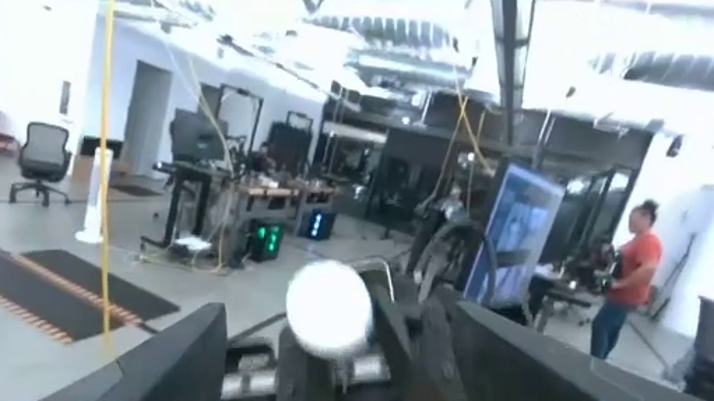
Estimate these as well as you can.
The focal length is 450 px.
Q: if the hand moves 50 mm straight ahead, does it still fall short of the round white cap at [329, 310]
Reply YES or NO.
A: NO
